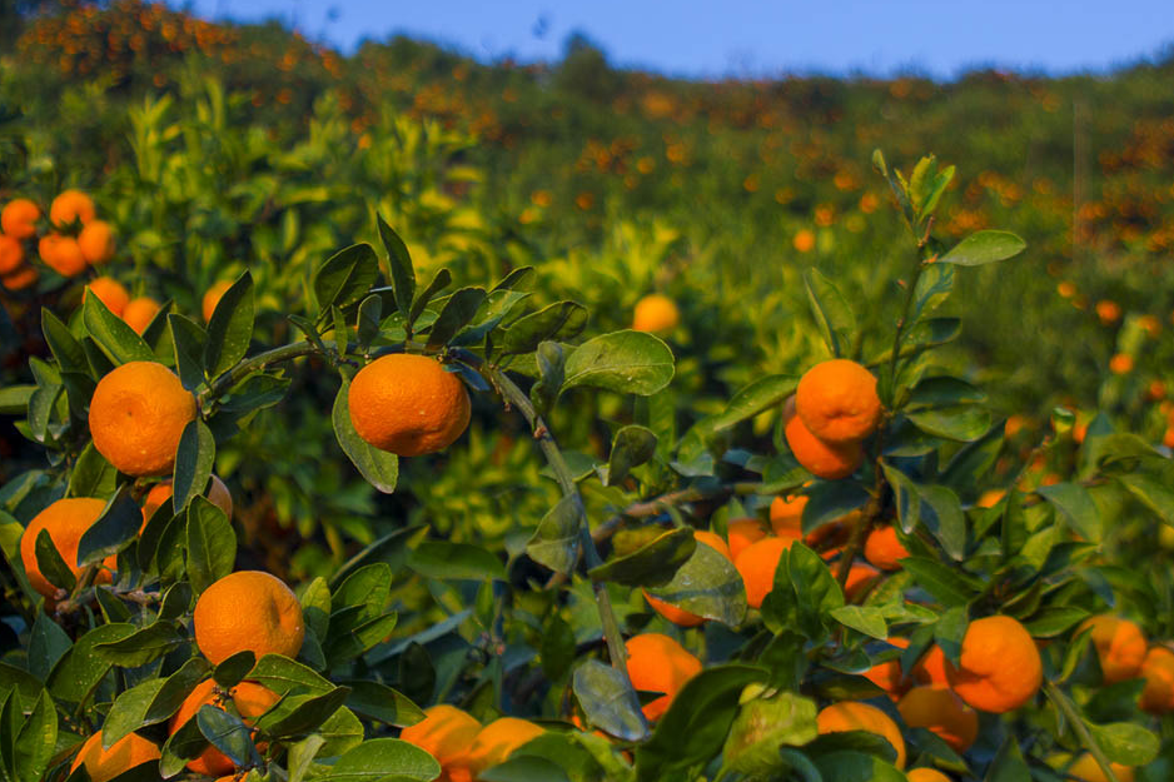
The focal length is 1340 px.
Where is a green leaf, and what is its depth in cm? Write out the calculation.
Position in the image: (361, 449)
Edges: (333, 402), (391, 491)
Apparent size = √((391 − 333)² + (491 − 402)²) = 106 px
Actual size ≈ 4.7 cm
Depth = focal length × actual size / apparent size = 1340 × 4.7 / 106 = 59.4 cm
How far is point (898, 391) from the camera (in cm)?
70.6
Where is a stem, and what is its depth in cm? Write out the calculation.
Position in the image: (565, 491)
Edges: (490, 364), (625, 671)
Apparent size = √((625 − 490)² + (671 − 364)²) = 335 px
Actual size ≈ 14.4 cm
Depth = focal length × actual size / apparent size = 1340 × 14.4 / 335 = 57.6 cm
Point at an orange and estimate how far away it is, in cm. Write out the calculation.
Position in the image: (408, 404)
Edges: (347, 393), (469, 416)
Apparent size = √((469 − 347)² + (416 − 393)²) = 124 px
Actual size ≈ 5.4 cm
Depth = focal length × actual size / apparent size = 1340 × 5.4 / 124 = 58.4 cm
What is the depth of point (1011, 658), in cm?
68.3
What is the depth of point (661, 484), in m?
0.743
